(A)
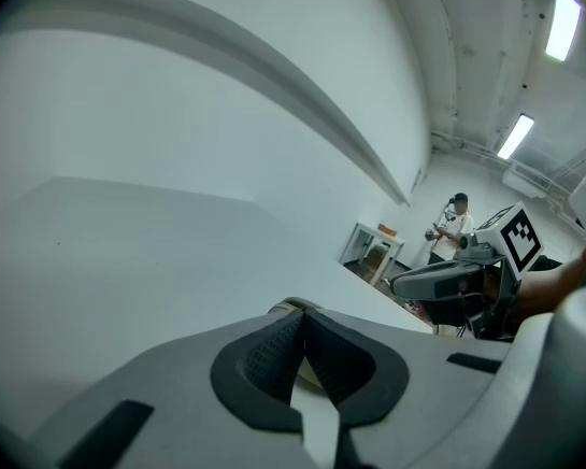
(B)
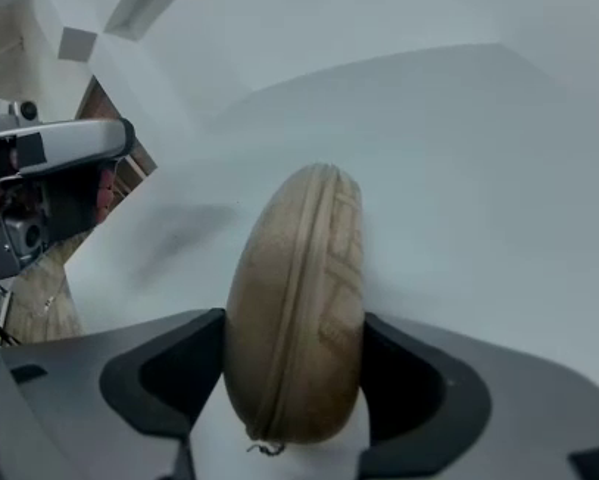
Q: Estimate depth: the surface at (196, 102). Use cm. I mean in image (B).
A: Looks like 108 centimeters.
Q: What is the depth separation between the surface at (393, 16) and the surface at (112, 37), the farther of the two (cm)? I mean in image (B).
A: That's about 22 centimeters.
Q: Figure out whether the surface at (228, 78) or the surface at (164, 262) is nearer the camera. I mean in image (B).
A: The surface at (164, 262) is closer.
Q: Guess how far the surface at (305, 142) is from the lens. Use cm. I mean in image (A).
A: Around 101 centimeters.
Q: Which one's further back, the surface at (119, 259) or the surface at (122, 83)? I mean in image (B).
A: The farther one is the surface at (122, 83).
